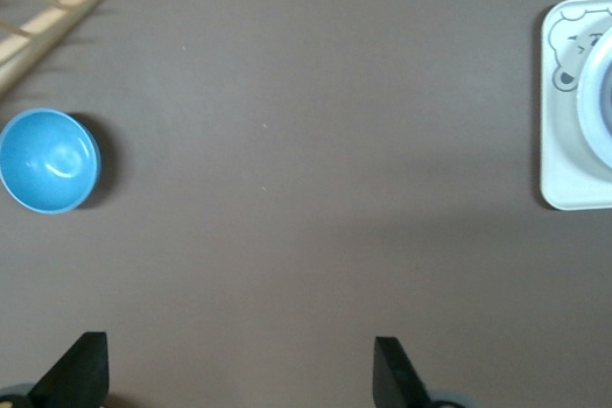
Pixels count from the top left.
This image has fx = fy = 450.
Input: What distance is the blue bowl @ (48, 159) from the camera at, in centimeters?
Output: 62.1 cm.
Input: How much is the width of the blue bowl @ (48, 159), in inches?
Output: 5.4 in.
